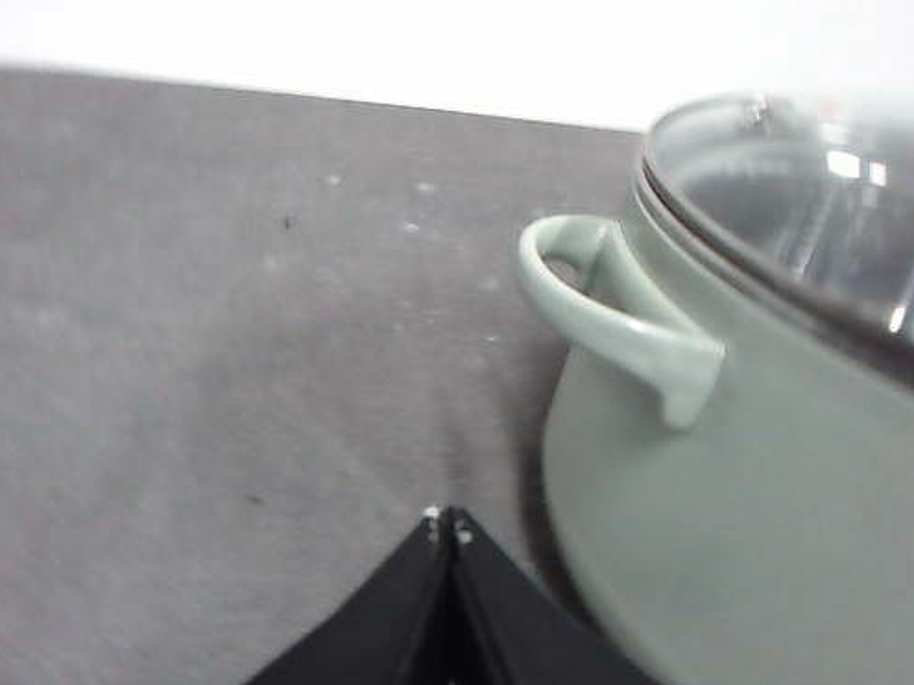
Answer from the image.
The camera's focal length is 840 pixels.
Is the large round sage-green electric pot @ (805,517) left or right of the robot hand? right
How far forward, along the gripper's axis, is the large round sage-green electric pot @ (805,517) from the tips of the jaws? 4.9 cm
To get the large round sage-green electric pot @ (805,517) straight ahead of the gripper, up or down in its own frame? down
